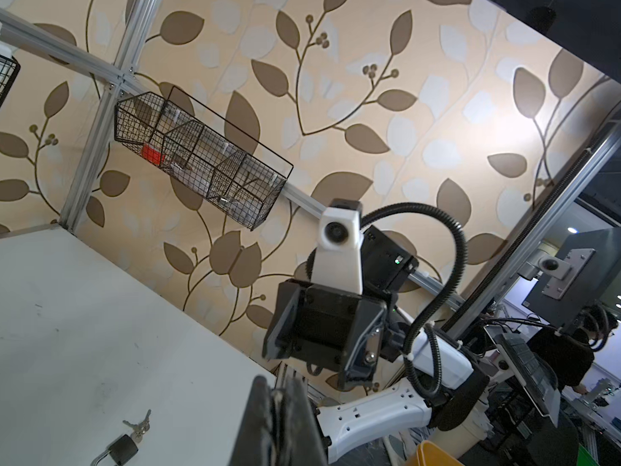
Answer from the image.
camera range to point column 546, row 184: 697 mm.
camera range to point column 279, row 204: 736 mm.
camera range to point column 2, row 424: 335 mm.
